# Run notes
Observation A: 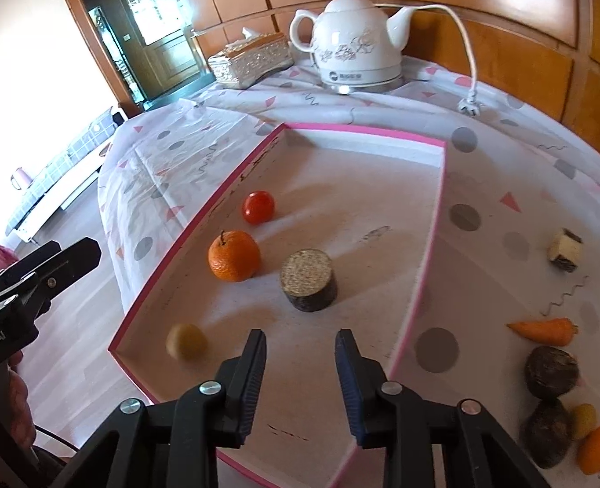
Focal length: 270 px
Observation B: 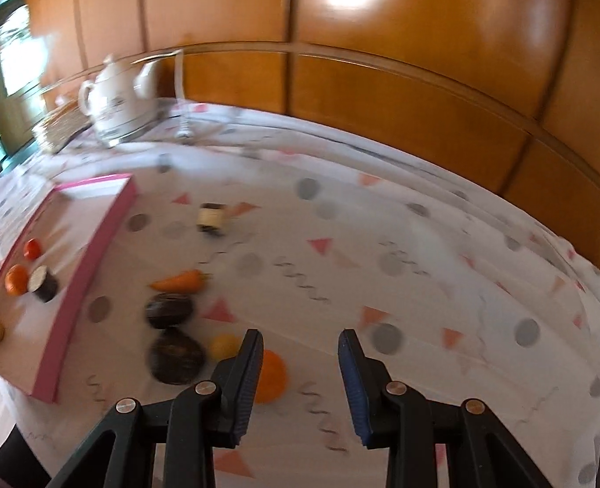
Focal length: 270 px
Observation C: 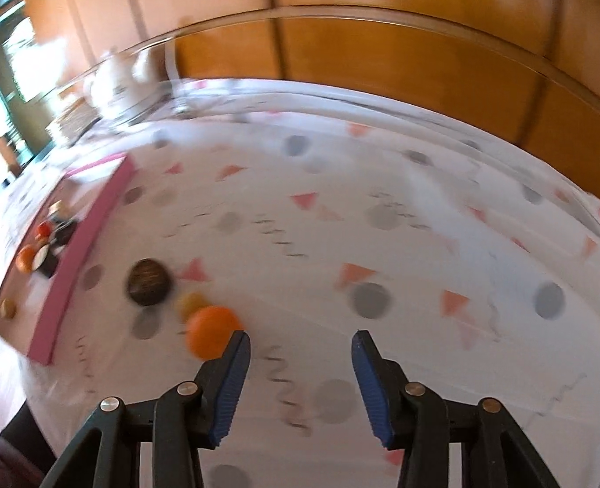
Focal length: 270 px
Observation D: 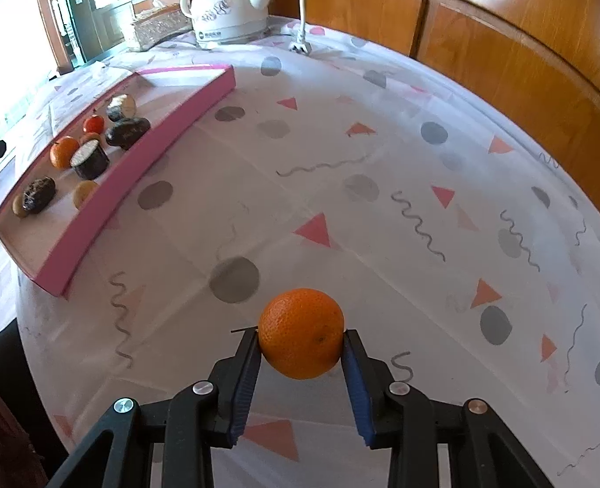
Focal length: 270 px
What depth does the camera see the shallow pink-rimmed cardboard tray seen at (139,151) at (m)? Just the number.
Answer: 0.189
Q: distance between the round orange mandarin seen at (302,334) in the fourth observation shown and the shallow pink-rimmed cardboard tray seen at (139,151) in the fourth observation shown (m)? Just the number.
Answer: 0.196
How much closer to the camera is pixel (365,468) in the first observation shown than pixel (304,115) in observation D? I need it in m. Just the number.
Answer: 0.145
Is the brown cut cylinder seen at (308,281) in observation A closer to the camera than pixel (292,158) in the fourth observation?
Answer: yes
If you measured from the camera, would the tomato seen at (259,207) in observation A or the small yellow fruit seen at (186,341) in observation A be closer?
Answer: small yellow fruit
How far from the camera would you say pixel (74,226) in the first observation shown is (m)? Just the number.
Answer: 1.538
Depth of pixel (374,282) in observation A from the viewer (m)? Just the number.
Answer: 0.185
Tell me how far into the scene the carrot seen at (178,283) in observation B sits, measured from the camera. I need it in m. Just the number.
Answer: 0.230
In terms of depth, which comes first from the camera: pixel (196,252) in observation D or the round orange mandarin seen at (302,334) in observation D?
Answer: round orange mandarin seen at (302,334) in observation D
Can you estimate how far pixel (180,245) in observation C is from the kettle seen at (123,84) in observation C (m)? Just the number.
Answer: 0.436
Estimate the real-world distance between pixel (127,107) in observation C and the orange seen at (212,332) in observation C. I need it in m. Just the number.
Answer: 0.537
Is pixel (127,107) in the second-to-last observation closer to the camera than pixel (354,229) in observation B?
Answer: no
